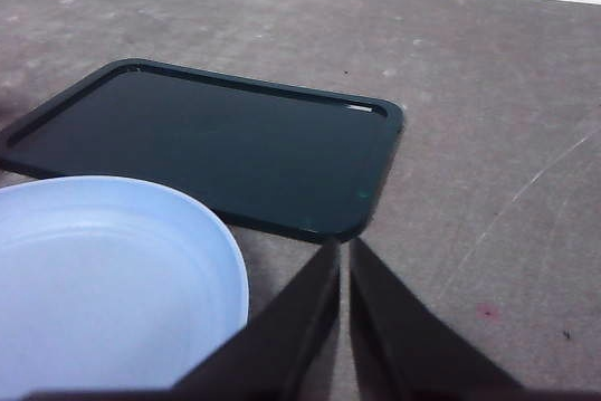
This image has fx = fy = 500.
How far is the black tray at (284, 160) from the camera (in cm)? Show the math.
Physical span ≈ 26.7 cm
Opposite edges: (25, 116), (383, 176)
Span in pixels = √((383 - 25)² + (176 - 116)²) = 363 px
Depth = focal length · physical span / span in pixels = 500 · 26.7 / 363 = 36.8 cm
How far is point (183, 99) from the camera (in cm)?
41.0
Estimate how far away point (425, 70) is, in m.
0.48
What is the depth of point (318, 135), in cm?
37.1
